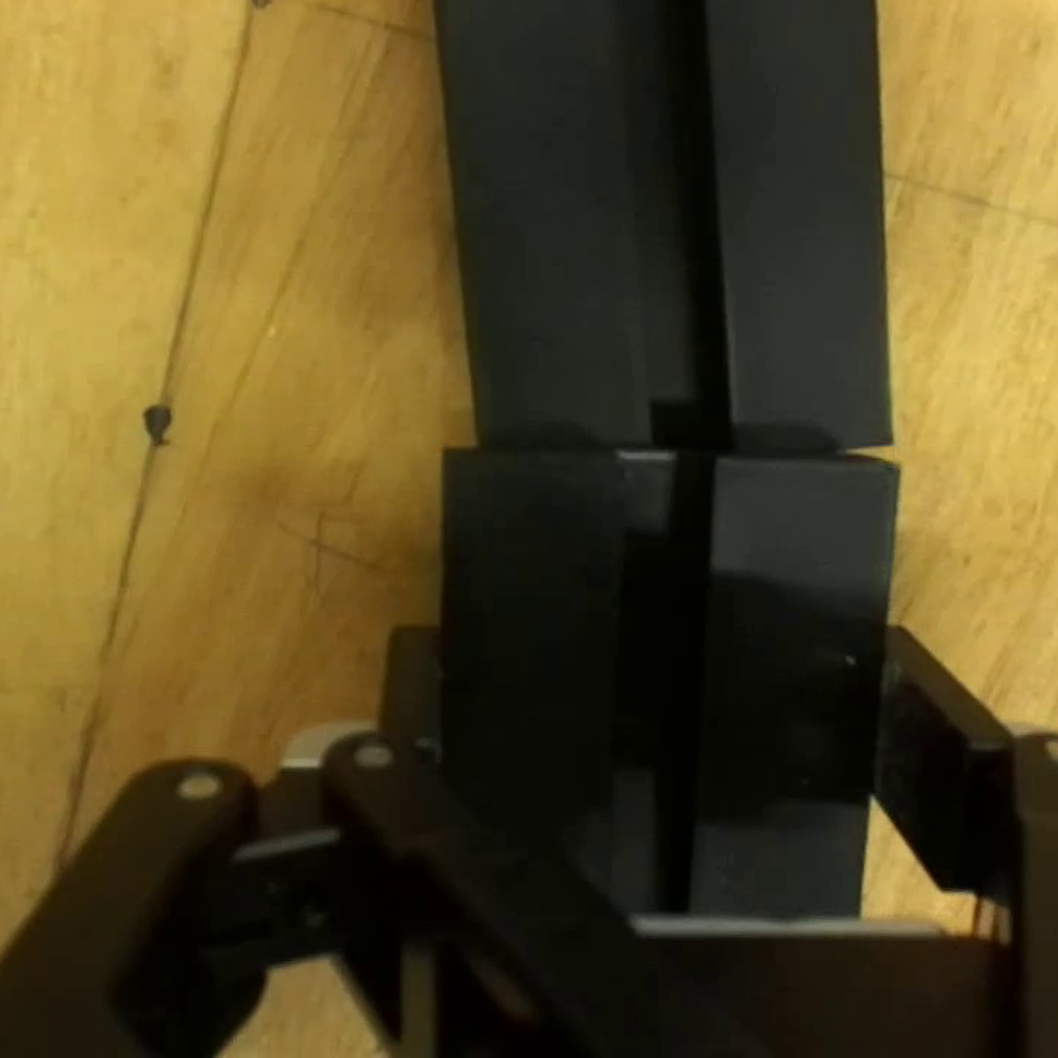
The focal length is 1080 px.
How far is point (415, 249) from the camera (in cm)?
17.1
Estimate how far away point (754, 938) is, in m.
0.096
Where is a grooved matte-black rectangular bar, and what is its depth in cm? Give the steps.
Pixel: (789, 46)
Edges: (721, 227), (882, 220)
Span in pixels = √((882 − 721)² + (227 − 220)²) = 161 px
True span ≈ 2.2 cm
Distance = focal length × true span / span in pixels = 1080 × 2.2 / 161 = 14.8 cm
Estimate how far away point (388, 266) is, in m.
0.171
